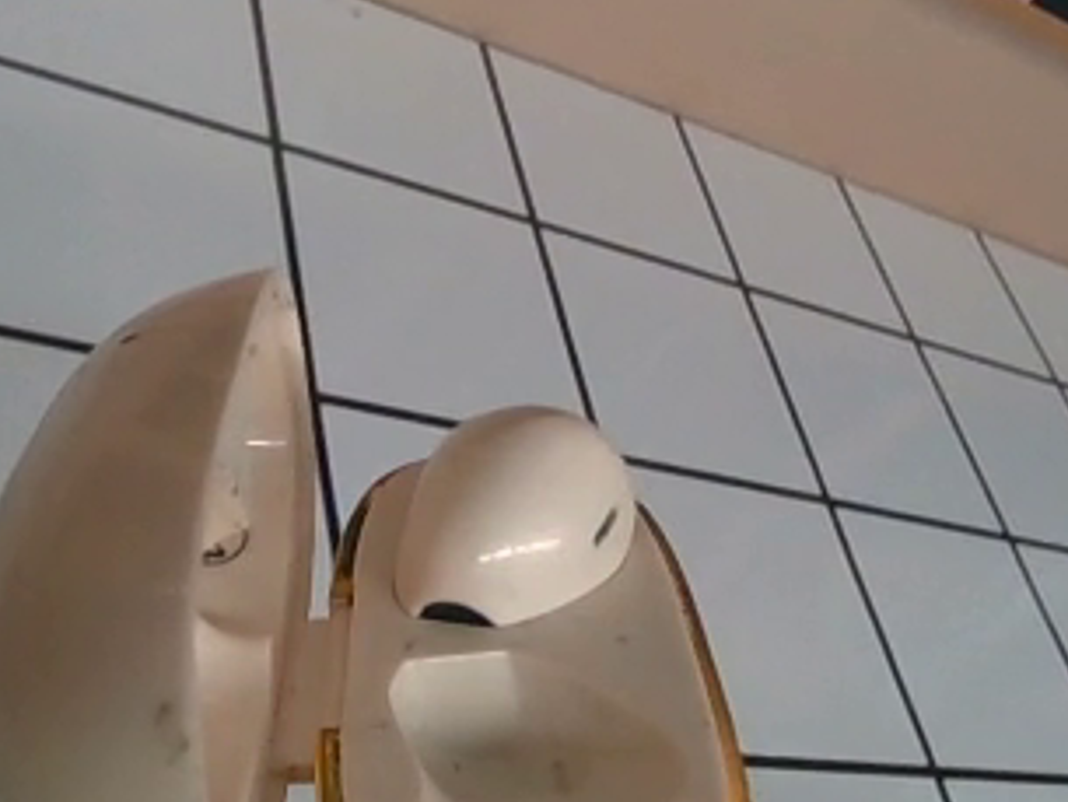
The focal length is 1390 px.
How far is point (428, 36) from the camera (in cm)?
52.5
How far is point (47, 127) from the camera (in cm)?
38.7
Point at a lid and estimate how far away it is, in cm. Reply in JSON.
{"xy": [138, 597], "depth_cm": 6.3}
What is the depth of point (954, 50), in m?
0.599
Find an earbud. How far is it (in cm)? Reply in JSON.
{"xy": [526, 509], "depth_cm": 8.6}
